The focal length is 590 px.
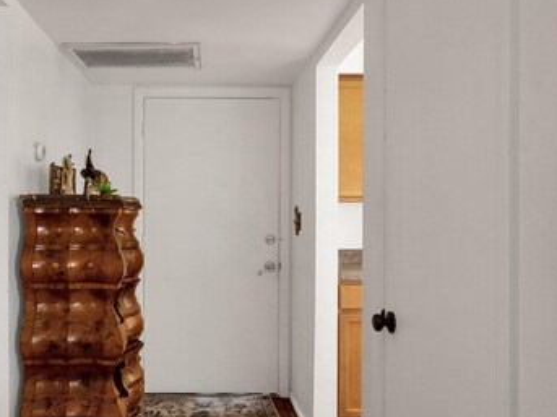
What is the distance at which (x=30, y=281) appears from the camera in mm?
2308

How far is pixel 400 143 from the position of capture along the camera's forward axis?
1.92 metres

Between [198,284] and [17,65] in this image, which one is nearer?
[17,65]

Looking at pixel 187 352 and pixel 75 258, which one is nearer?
pixel 75 258

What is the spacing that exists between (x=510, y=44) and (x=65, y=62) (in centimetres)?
268

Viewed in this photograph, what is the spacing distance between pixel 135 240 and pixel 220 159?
5.22 feet

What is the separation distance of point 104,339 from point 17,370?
1.32 ft

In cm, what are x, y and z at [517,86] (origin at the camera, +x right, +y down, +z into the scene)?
(46, -24, 123)

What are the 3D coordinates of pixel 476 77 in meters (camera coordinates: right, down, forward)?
(0.43, -0.29, 1.40)

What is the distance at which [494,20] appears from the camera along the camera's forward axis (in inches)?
51.8

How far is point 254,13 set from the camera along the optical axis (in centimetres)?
267

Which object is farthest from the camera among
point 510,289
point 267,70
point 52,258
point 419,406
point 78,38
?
point 267,70

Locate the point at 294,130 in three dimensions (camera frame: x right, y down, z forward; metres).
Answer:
(0.10, -0.54, 4.14)

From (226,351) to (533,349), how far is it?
320 cm

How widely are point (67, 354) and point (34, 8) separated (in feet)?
5.00

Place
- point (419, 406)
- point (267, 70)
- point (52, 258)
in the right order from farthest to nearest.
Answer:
point (267, 70), point (52, 258), point (419, 406)

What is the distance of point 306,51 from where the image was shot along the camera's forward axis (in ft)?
11.0

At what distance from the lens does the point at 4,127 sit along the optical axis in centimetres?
223

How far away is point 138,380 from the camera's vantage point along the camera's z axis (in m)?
2.67

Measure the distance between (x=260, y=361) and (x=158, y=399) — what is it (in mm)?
766

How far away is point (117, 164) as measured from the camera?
160 inches

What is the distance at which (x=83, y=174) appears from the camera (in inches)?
105

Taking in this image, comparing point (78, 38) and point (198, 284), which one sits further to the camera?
point (198, 284)
